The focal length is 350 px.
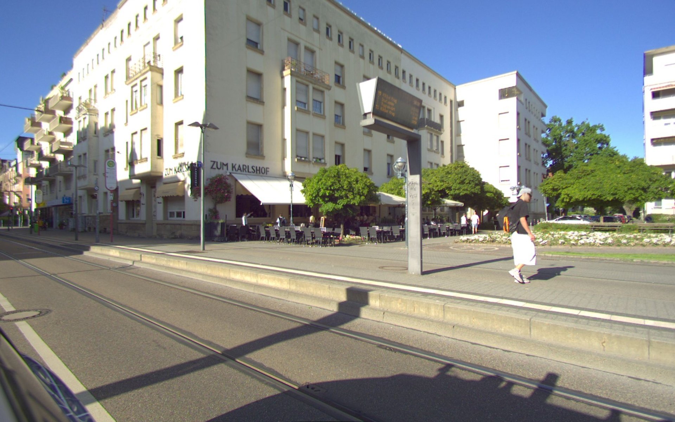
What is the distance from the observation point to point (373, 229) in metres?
17.9

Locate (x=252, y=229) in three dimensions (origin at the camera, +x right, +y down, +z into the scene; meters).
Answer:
(-4.60, 1.12, 20.20)

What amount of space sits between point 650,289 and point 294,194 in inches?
725

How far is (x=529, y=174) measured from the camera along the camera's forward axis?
47.9 meters

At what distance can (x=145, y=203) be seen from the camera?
1003 inches

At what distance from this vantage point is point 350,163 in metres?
30.2

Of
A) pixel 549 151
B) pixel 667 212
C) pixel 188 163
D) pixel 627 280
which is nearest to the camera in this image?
pixel 627 280

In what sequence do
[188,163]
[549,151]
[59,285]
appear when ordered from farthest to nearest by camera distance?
[549,151] > [188,163] > [59,285]

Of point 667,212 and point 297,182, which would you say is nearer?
point 297,182

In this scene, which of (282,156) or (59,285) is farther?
(282,156)

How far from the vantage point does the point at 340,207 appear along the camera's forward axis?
18.7 m

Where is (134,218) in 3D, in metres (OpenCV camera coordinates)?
(-15.50, 0.66, 27.55)

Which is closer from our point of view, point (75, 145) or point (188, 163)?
point (188, 163)

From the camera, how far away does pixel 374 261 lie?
10.0m

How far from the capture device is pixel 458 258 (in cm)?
1108

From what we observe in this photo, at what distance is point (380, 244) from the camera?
1789cm

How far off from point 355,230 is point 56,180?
47.1m

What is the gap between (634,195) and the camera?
83.7 feet

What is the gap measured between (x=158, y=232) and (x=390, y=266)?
2015cm

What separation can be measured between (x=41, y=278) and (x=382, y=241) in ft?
52.3

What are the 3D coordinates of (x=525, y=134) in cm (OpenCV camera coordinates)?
(2553, -962, 4624)

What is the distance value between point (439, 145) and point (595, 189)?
58.8ft

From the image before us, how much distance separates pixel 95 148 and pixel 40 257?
22.1 meters
